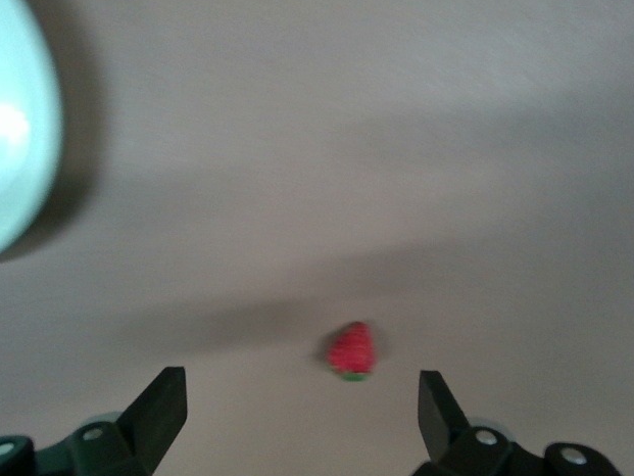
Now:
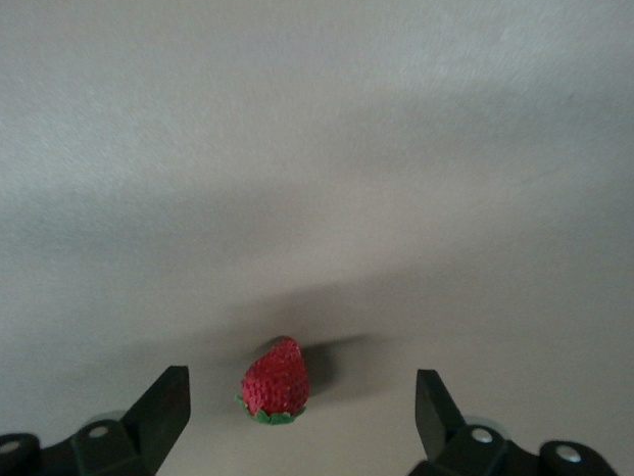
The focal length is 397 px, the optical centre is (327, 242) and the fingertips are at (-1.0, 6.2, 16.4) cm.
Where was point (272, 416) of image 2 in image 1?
[351, 375]
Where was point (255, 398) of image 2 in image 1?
[340, 362]
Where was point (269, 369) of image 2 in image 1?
[350, 343]
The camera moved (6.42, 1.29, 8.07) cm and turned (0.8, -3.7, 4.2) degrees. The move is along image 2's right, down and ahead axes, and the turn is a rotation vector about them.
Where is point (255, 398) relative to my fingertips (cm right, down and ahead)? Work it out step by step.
Match in image 1: (340, 362)
Lens distortion: small
With the camera's turn undone = (340, 362) rotated by (-0.8, 3.7, -4.2) degrees = (375, 366)
Disparity in x = 375 - 255 = 120 px
Pixels from centre = 375 - 327 = 48 px
Depth = (focal length * move right - pixels from centre * move ahead) / disparity = (397 * 6.42 - 48 * 8.07) / 120 = (2548.74 - 387.36) / 120 = 2161.38 / 120 = 18.0 cm
Right of the camera = (x - centre x) * depth / focal length = (255 - 327) * 18.0 / 397 = -3.3 cm
Down from the camera = (y - centre y) * depth / focal length = (398 - 242) * 18.0 / 397 = 7.1 cm
From the fingertips = (right, down, depth) - fingertips = (-3.3, 7.1, 18.0) - (-1.0, 6.2, 16.4) = (-2.3, 0.9, 1.6) cm
Between the fingers? maybe
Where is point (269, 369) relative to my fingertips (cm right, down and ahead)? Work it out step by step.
Match in image 1: (350, 343)
Lens distortion: small
With the camera's turn undone = (350, 343) rotated by (-0.8, 3.7, -4.2) degrees = (384, 347)
Disparity in x = 384 - 269 = 115 px
Pixels from centre = 384 - 327 = 57 px
Depth = (focal length * move right - pixels from centre * move ahead) / disparity = (397 * 6.42 - 57 * 8.07) / 115 = (2548.74 - 459.99) / 115 = 2088.75 / 115 = 18.2 cm
Right of the camera = (x - centre x) * depth / focal length = (269 - 327) * 18.2 / 397 = -2.7 cm
Down from the camera = (y - centre y) * depth / focal length = (369 - 242) * 18.2 / 397 = 5.8 cm
From the fingertips = (right, down, depth) - fingertips = (-2.7, 5.8, 18.2) - (-1.0, 6.2, 16.4) = (-1.7, -0.4, 1.8) cm
Between the fingers? no
